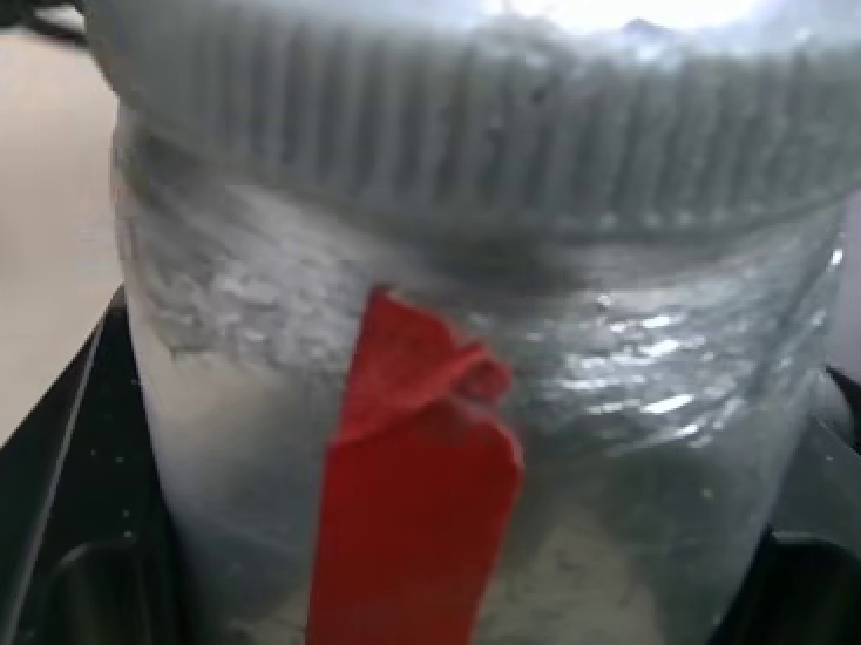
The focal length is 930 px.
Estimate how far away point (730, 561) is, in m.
0.06
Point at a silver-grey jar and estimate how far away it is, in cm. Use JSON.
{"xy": [449, 57], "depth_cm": 4.9}
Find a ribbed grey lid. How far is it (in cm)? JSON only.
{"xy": [559, 69], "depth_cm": 4.8}
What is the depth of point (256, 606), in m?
0.06
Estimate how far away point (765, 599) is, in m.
0.06
